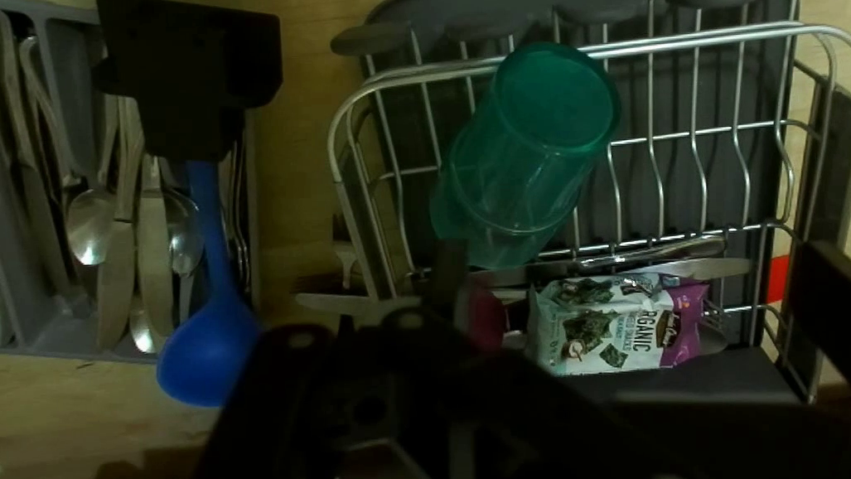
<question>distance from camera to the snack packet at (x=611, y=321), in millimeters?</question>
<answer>465 mm.</answer>
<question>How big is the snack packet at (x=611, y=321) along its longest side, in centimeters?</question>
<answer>13.7 cm.</answer>
